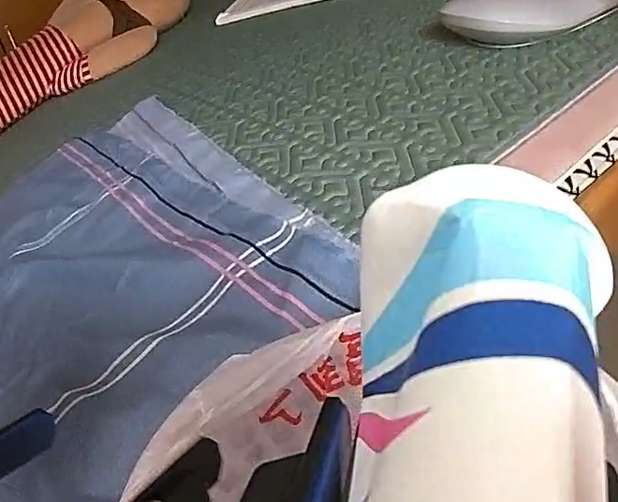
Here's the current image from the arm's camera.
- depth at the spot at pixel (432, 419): 8 centimeters.
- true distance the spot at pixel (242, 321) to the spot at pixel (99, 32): 102 centimeters.
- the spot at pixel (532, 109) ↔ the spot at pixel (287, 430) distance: 42 centimeters.
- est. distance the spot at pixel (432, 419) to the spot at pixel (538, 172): 46 centimeters.
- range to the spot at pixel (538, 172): 49 centimeters.
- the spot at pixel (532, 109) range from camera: 56 centimeters.
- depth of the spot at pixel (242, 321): 45 centimeters.
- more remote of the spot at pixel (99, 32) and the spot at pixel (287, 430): The spot at pixel (99, 32).
